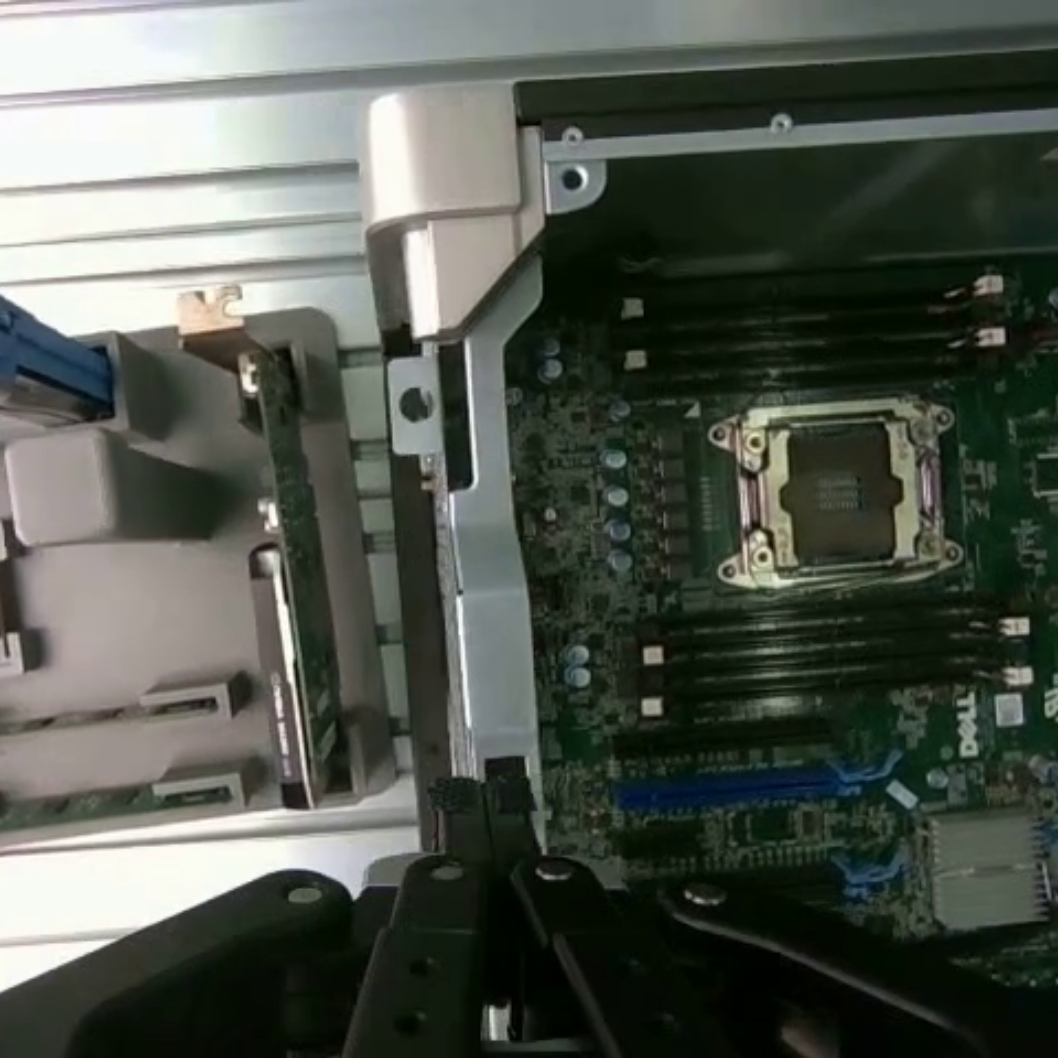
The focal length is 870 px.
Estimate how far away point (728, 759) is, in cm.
35.8
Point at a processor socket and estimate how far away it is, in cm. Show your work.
Pixel: (836, 474)
Edges: (739, 500), (939, 486)
Span in the image = √((939 − 739)² + (500 − 486)²) = 200 px
Physical span ≈ 8.4 cm
Distance = focal length × physical span / span in the image = 870 × 8.4 / 200 = 36.5 cm
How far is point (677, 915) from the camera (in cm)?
9.9
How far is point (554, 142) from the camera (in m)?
0.205
